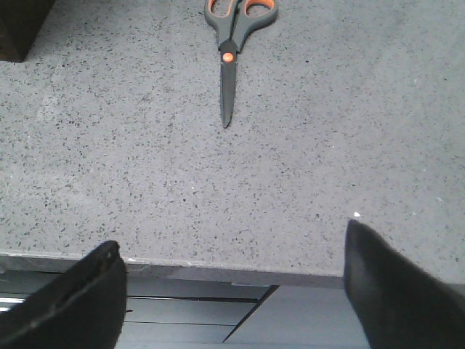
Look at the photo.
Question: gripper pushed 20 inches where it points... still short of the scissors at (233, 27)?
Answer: No

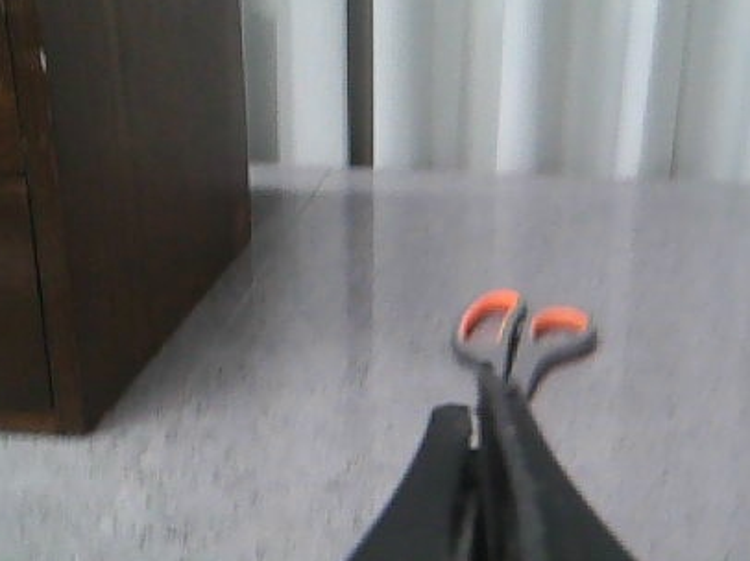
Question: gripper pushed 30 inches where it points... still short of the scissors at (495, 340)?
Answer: No

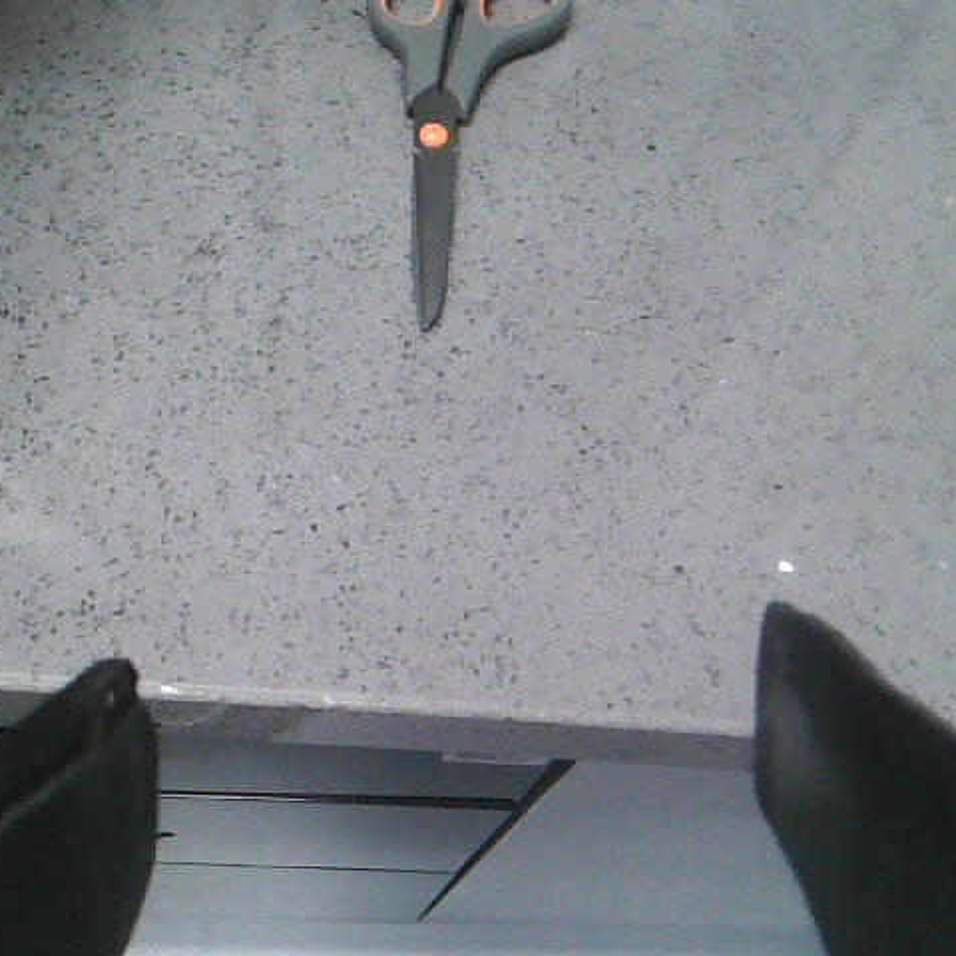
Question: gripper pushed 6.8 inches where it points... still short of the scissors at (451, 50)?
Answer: Yes

